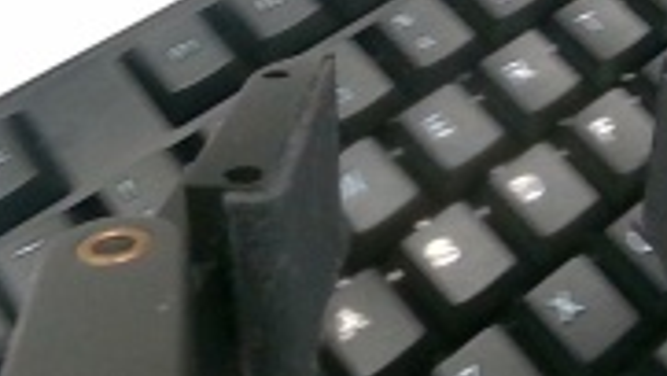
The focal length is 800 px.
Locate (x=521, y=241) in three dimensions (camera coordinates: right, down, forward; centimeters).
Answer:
(3.2, 0.9, 13.1)

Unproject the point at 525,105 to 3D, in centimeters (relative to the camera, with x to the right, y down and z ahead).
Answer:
(3.4, -1.5, 13.8)

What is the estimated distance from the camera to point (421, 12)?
14.9 centimetres

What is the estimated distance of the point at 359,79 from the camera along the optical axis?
0.468ft

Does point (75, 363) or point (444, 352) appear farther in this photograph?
point (444, 352)

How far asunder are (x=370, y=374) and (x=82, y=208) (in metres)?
0.055

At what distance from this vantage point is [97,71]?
15.0cm

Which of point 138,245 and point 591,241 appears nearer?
point 138,245

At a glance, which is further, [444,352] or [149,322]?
[444,352]

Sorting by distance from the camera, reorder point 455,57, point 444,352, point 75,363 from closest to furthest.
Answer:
point 75,363, point 444,352, point 455,57

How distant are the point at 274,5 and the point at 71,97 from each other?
3.9cm

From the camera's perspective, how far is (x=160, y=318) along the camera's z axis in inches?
2.71

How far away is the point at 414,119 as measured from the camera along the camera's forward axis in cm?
13.8

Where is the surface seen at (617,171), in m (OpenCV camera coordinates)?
(0.049, -0.003, 0.132)

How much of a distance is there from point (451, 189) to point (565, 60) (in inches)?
1.47

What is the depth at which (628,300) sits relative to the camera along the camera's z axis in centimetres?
12.4

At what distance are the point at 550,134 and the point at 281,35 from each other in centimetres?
5.2

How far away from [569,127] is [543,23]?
27mm

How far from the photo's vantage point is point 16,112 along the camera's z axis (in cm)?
14.6

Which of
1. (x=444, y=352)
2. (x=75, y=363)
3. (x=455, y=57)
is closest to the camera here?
(x=75, y=363)

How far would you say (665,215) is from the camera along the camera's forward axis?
9.9 cm

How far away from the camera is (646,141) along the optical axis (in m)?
0.135
